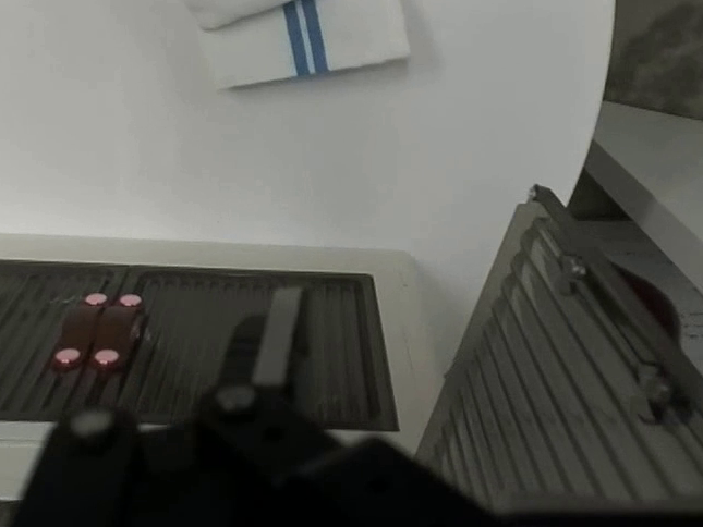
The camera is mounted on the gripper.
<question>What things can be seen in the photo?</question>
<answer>A striped cloth, a white table, dark ridged panels, brown pieces with shiny pink dots, a grey ridged panel and part of a dark gripper</answer>
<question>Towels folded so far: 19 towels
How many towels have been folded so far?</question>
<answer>So far, 19 towels have been folded.</answer>
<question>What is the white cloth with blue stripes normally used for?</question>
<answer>Wiping or drying things</answer>
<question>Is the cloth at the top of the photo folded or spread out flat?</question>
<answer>The cloth is folded.</answer>
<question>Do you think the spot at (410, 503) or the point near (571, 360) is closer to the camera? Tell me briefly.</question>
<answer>The spot at (410, 503), by the look of it.</answer>
